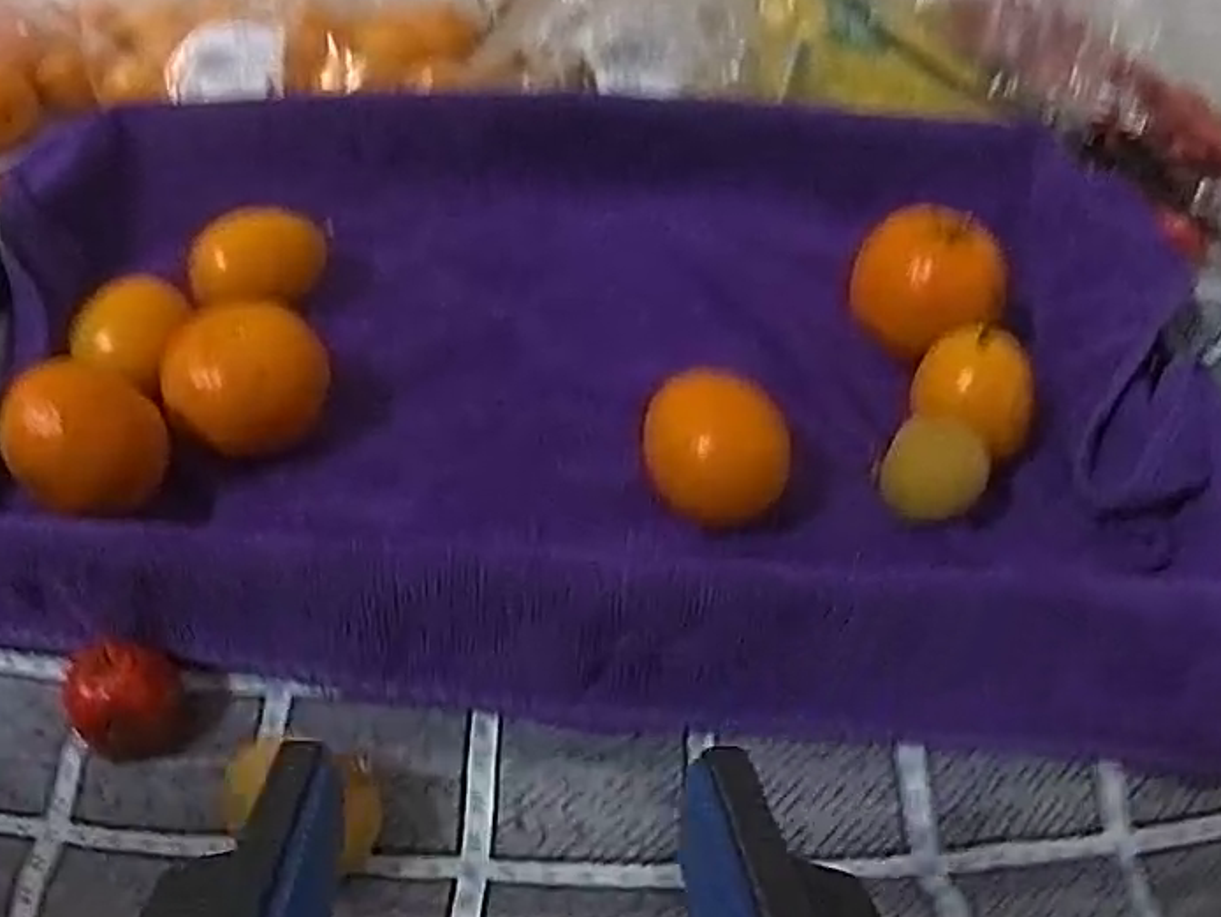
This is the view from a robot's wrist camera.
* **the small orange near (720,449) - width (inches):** 1.3
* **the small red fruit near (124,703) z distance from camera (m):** 0.199
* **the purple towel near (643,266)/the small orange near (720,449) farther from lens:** purple towel
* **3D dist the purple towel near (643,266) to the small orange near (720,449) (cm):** 10.7
